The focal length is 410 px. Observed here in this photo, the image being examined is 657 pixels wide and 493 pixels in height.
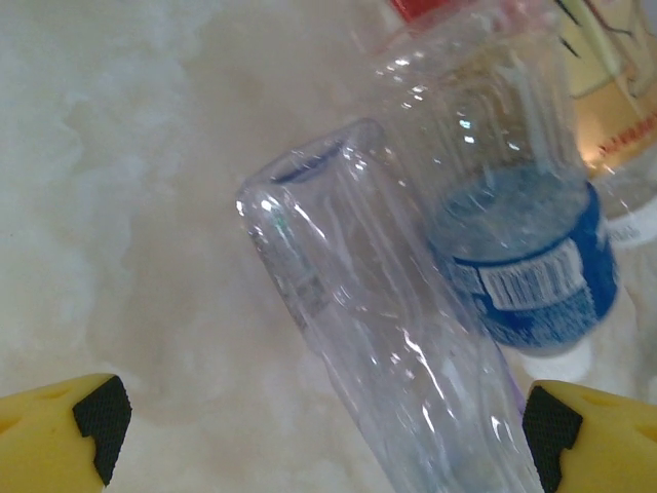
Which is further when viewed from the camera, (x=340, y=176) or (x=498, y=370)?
(x=498, y=370)

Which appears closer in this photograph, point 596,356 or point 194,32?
point 194,32

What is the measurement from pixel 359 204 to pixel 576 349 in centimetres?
10.9

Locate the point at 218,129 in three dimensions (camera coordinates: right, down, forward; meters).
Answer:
(-0.038, -0.044, 0.147)

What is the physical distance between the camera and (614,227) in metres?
0.181

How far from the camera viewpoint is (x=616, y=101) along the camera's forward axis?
143mm

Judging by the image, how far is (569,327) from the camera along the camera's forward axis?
136 mm

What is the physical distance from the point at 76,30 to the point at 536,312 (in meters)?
0.178

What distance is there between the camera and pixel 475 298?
0.467 ft

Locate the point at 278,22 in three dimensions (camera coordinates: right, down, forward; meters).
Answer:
(-0.017, -0.091, 0.160)

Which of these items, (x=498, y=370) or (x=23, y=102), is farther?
(x=498, y=370)

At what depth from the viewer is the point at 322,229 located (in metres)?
0.161

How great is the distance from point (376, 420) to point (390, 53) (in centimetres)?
15.9

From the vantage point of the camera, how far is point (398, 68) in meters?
0.181

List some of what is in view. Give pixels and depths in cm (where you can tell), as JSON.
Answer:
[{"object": "clear bottle", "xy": [380, 339]}, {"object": "blue-labelled bottle", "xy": [524, 277], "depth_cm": 12.6}]

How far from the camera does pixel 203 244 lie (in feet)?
0.467

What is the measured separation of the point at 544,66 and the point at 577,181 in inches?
1.68

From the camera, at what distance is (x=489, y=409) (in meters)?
0.188
